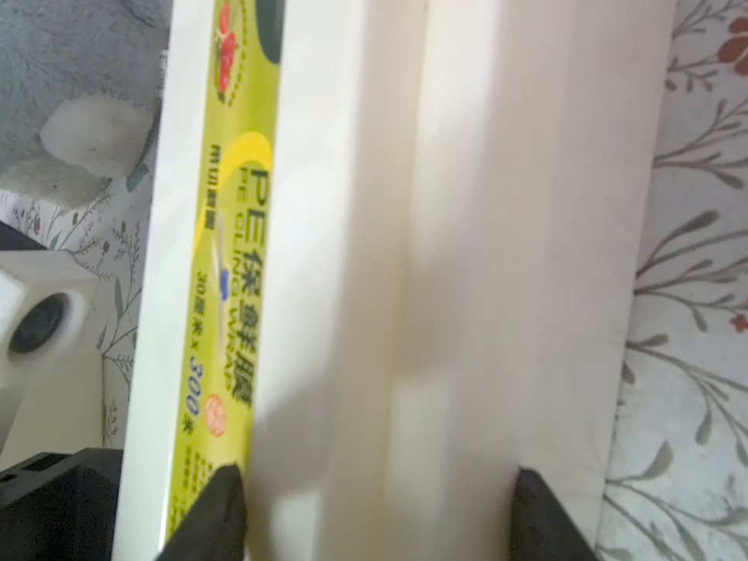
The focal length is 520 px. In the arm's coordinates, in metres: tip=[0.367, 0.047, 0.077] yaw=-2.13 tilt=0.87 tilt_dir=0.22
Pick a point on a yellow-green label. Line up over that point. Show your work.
Yellow-green label: pixel (225, 293)
Where the gripper would land: (380, 503)
Offset right in the picture ≈ -0.030 m
Offset up in the picture ≈ 0.034 m
Picture right, in the arm's axes = (cos(yaw), sin(yaw)) = (cos(-2.13), sin(-2.13)) = (-0.531, -0.848)
Picture up, in the arm's axes = (-sin(yaw), cos(yaw)) = (0.848, -0.531)
Move = offset right × picture right + offset up × picture up = -0.030 × (-0.531, -0.848) + 0.034 × (0.848, -0.531) = (0.045, 0.007) m
Target = tip + move = (0.367, 0.047) + (0.045, 0.007) = (0.412, 0.054) m
Distance to move = √(0.045² + 0.007²) = 0.046 m
Lined up before the move (within 0.02 m)? 0.046 ≥ 0.02, so no
